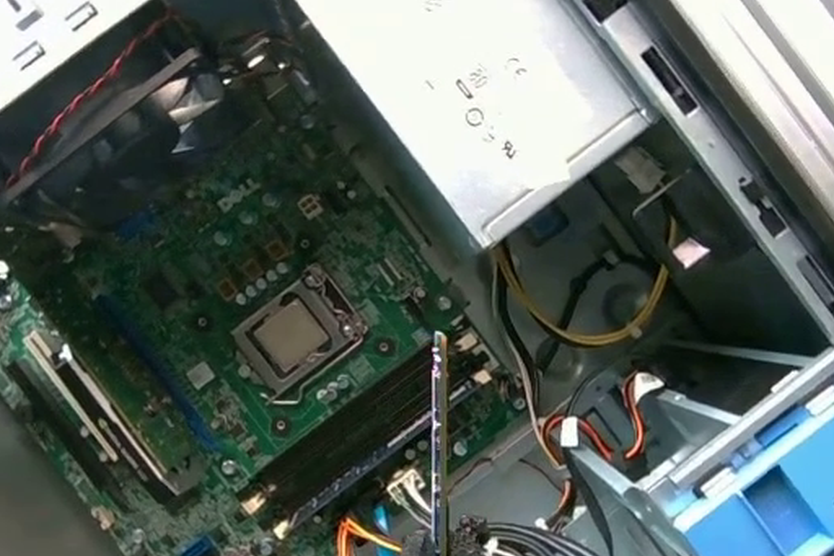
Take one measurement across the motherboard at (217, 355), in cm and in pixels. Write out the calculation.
True span ≈ 24.5 cm
Opposite edges: (58, 468), (403, 225)
Span in the image = √((403 - 58)² + (468 - 225)²) = 422 px
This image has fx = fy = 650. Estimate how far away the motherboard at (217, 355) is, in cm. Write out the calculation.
Distance = focal length · true span / span in the image = 650 · 24.5 / 422 = 37.7 cm
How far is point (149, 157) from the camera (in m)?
0.280
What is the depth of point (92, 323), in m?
0.334
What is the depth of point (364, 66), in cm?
23.3
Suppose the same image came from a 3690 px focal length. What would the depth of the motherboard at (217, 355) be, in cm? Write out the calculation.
Distance = focal length · true span / span in the image = 3690 · 24.5 / 422 = 214.2 cm
